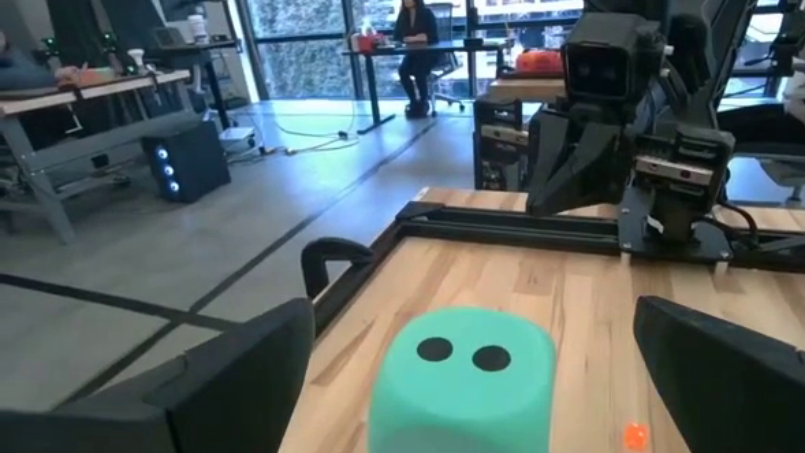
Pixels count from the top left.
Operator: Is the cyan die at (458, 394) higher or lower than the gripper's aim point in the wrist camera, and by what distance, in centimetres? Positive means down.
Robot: 7.1
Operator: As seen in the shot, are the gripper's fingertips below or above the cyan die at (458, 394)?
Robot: above
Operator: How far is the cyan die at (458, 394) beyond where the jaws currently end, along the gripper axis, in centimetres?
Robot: 5.6
